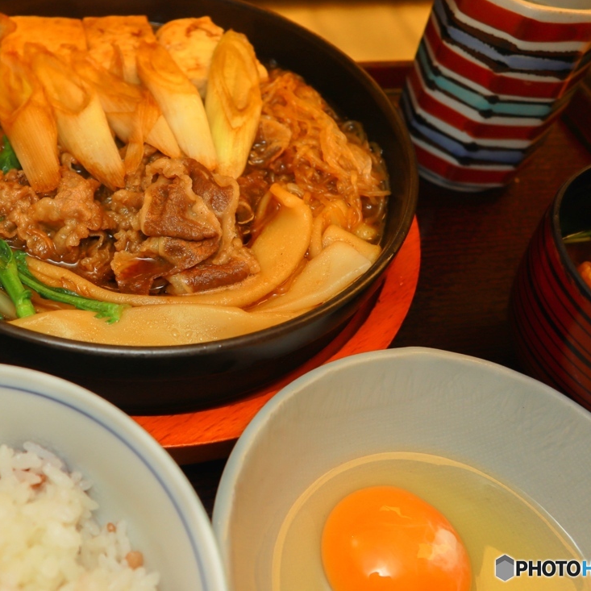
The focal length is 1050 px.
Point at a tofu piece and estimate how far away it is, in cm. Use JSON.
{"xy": [44, 34], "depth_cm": 41.7}
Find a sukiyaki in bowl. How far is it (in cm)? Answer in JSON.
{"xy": [157, 171], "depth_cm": 37.0}
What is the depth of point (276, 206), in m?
0.378
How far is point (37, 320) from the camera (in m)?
0.330
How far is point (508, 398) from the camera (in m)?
0.323
